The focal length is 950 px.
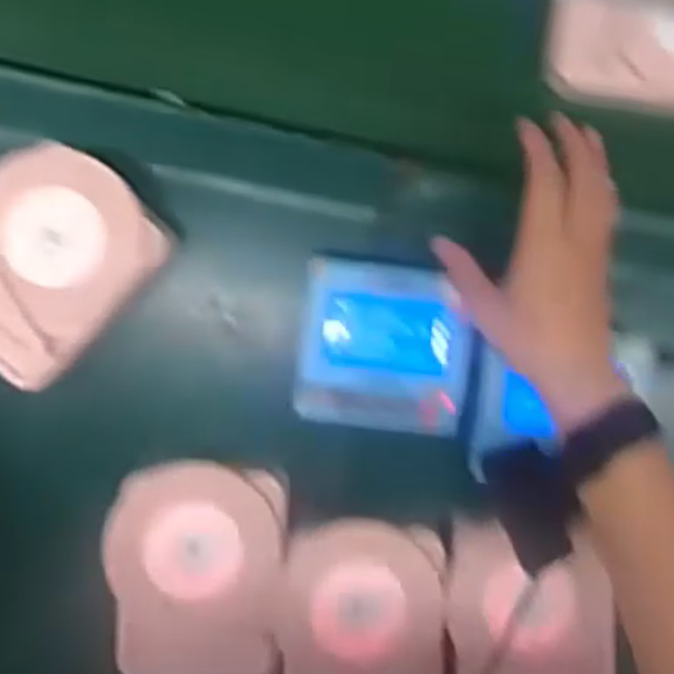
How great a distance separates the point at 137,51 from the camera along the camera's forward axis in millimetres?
641

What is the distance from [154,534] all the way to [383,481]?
164 mm

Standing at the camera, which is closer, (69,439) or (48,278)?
(48,278)

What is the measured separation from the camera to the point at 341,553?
58.9cm

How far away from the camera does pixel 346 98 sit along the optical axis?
2.075 feet

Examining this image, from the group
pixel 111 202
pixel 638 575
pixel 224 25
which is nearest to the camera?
pixel 638 575

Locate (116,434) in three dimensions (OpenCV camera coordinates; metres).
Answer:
(-0.153, 0.066, 0.690)

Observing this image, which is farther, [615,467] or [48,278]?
[48,278]

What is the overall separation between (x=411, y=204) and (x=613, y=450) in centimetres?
22.1

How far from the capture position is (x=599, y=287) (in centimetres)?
52.1

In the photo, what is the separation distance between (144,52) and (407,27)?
0.592 feet

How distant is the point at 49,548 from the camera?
0.687 meters

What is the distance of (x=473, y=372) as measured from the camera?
0.585 metres

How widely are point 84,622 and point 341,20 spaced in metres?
0.449

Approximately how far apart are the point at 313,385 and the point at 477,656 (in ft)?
0.627

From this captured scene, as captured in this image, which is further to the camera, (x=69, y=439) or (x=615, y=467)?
(x=69, y=439)

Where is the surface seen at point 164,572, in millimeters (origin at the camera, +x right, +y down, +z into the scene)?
(-102, 139, 593)

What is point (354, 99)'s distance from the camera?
2.069ft

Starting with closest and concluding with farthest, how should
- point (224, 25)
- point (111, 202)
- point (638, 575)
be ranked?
point (638, 575) → point (111, 202) → point (224, 25)

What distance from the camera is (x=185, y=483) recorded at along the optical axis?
59.0cm

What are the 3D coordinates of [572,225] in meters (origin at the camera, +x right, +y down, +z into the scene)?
(0.131, -0.062, 0.514)

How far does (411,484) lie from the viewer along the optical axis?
662mm

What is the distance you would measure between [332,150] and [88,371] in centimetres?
22.9
